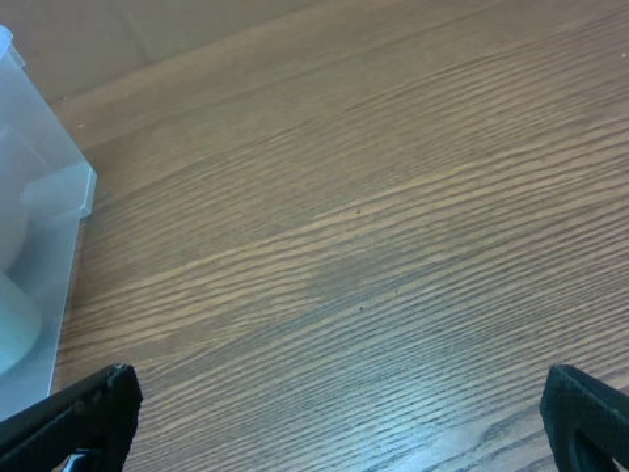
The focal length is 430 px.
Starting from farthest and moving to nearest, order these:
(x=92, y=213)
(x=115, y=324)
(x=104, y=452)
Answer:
(x=92, y=213)
(x=115, y=324)
(x=104, y=452)

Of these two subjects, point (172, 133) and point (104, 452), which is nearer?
point (104, 452)

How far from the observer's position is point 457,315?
0.738 feet

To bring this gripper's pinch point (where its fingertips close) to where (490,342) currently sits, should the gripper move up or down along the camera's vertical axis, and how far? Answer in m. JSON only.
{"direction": "down", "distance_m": 0.020}

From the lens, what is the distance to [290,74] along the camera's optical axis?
0.443 m

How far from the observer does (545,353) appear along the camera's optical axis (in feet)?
0.657

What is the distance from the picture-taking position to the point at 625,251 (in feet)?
0.725

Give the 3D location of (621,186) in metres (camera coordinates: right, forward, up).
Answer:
(0.187, 0.248, 0.030)

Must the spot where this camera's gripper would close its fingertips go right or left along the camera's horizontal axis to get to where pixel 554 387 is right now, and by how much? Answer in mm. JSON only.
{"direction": "right", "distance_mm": 47}

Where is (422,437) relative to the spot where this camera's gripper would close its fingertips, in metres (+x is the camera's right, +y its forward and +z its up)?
(0.045, 0.097, -0.058)

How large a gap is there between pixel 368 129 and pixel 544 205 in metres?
0.151

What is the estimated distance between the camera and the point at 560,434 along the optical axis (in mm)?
86

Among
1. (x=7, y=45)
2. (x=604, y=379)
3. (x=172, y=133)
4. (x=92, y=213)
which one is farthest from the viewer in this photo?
(x=172, y=133)

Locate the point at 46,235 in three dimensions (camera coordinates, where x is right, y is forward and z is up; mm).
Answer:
(-200, 325, 0)

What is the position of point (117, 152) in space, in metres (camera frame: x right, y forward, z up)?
(-0.196, 0.432, 0.083)

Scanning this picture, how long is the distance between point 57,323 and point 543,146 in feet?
1.170

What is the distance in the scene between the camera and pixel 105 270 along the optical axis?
0.324 m

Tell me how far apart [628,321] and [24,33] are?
0.649m

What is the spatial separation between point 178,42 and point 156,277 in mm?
375

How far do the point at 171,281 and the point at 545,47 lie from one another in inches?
14.27

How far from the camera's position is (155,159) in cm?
40.6

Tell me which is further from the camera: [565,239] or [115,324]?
[115,324]

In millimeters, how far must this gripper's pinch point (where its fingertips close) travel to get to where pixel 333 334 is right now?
145

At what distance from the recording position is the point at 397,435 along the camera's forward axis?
19.6 centimetres

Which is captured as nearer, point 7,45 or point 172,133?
point 7,45

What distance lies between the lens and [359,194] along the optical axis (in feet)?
0.994

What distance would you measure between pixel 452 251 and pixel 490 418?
97mm
